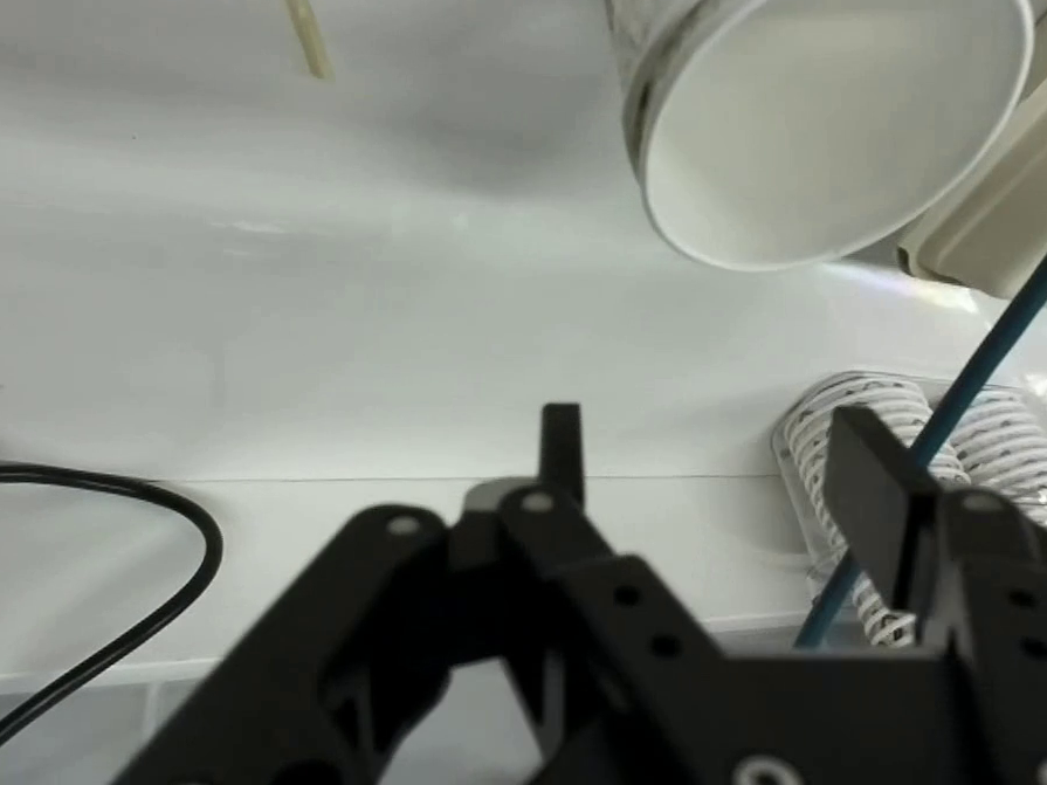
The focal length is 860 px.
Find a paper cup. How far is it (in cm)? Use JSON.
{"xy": [846, 16], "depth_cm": 17.9}
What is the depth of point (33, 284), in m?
0.34
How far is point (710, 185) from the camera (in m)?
0.20
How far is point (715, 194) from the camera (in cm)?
20.6
